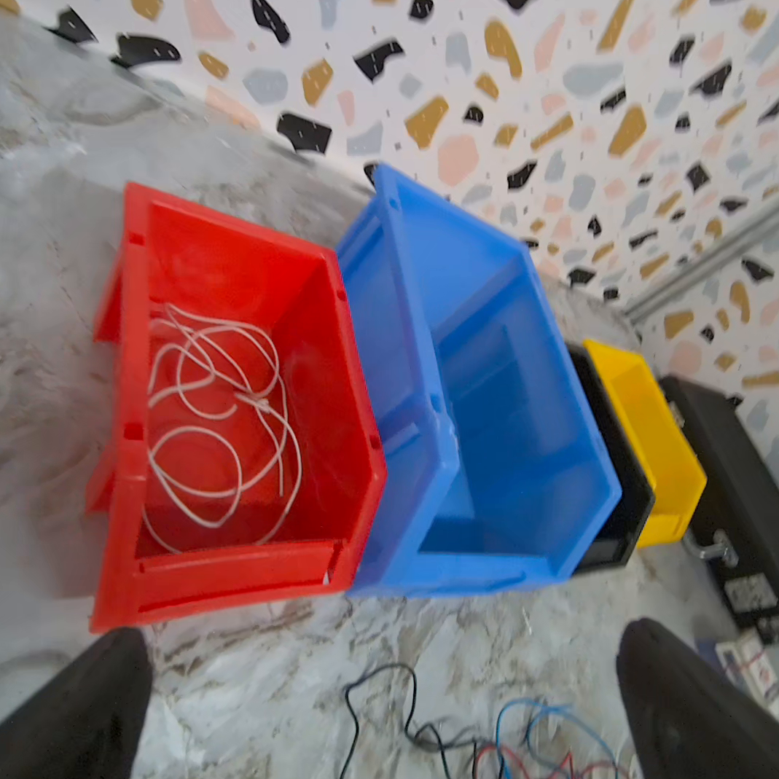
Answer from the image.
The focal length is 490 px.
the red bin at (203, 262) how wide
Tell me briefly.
Approximately 12.0 cm.
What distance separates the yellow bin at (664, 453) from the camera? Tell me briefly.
I'd say 50.2 cm.
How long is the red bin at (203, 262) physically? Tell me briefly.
Best guess, 18.1 cm.
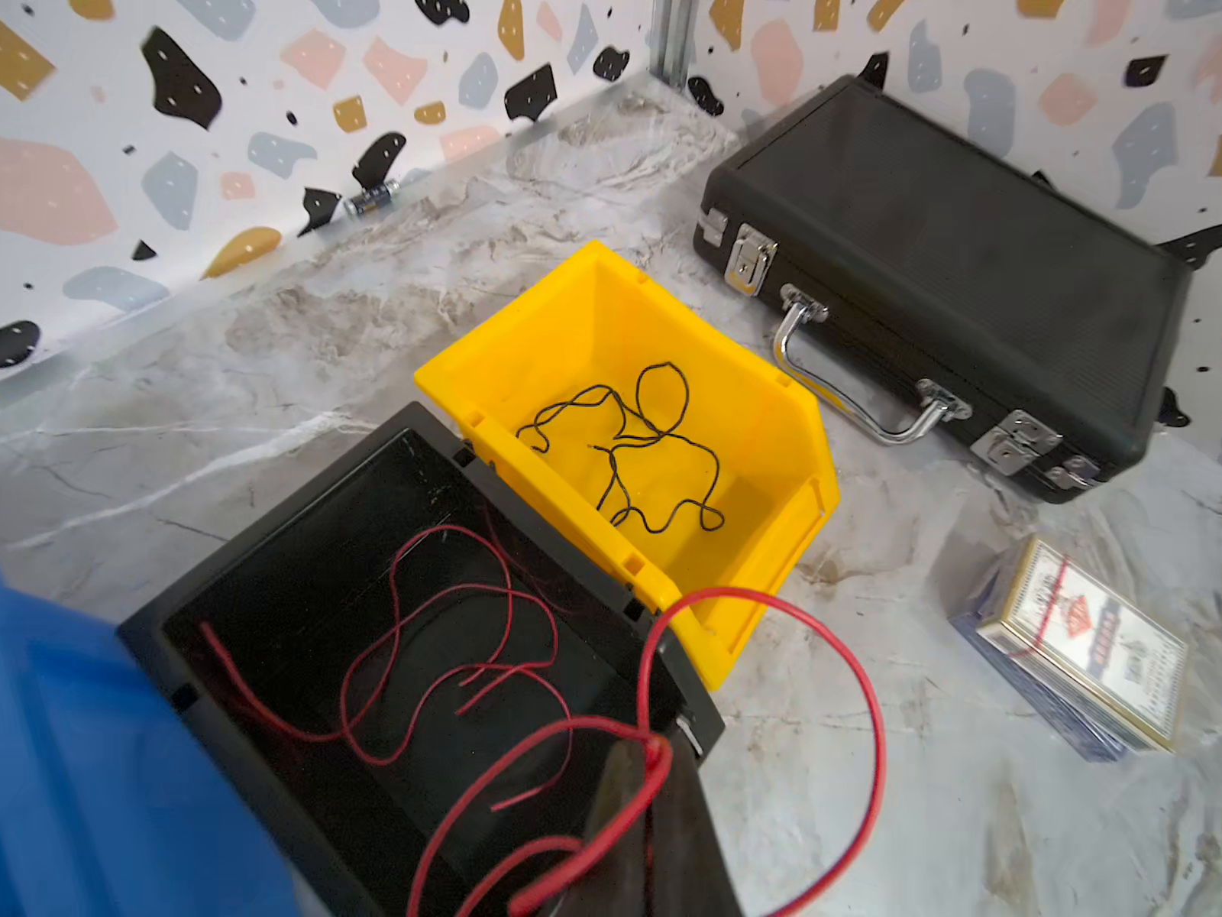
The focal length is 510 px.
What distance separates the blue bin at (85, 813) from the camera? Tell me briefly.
I'd say 12.8 cm.
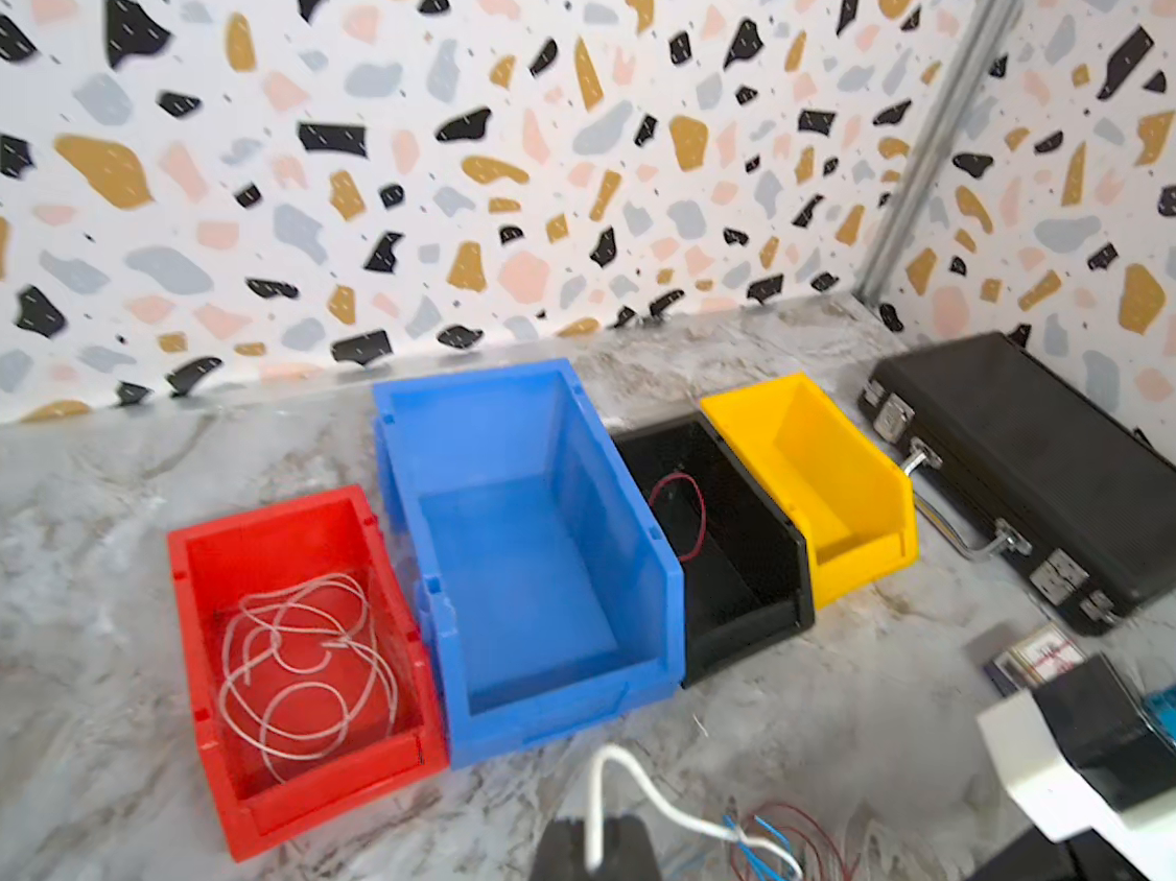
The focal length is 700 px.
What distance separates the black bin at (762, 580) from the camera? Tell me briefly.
I'd say 54.4 cm.
